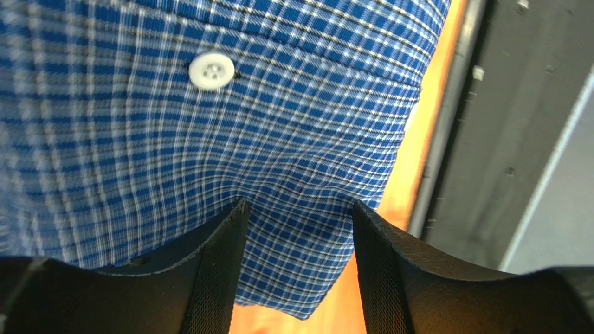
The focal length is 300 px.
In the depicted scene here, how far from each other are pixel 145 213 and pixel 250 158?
52mm

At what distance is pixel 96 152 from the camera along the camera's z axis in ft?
0.364

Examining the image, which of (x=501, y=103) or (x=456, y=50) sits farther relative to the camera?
(x=501, y=103)

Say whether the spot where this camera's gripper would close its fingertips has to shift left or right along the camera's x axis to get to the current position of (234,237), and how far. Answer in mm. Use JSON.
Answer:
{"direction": "left", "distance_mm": 25}

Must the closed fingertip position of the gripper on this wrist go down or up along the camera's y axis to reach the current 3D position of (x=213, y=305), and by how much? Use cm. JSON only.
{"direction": "down", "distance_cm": 2.2}

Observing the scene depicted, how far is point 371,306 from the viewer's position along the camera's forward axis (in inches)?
4.21

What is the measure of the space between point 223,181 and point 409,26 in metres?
0.104

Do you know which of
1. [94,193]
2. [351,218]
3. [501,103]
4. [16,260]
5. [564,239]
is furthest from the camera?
[564,239]

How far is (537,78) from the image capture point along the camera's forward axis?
0.207 metres

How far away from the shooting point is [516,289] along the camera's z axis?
0.132 feet

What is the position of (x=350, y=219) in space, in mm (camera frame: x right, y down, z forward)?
(26, 26, 159)

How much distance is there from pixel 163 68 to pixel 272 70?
0.039 meters

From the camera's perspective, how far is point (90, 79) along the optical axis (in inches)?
3.87

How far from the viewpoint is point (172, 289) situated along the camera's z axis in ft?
0.206

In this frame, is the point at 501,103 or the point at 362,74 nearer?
the point at 362,74

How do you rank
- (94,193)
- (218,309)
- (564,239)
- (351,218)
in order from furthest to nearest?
(564,239) → (351,218) → (94,193) → (218,309)

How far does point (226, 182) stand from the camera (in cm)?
14.1

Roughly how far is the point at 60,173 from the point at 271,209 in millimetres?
87

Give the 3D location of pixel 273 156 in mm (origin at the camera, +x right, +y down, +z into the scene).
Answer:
(-13, -6, 138)

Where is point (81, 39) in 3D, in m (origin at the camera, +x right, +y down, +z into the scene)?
(-0.068, -0.040, 0.092)

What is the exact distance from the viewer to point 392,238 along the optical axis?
94mm

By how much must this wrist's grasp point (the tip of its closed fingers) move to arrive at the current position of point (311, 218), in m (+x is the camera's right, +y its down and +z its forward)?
(0.006, 0.006, 0.006)

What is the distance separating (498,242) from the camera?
290 mm

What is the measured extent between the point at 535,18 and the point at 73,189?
261 mm

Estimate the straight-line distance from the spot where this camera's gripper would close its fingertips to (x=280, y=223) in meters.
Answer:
0.015
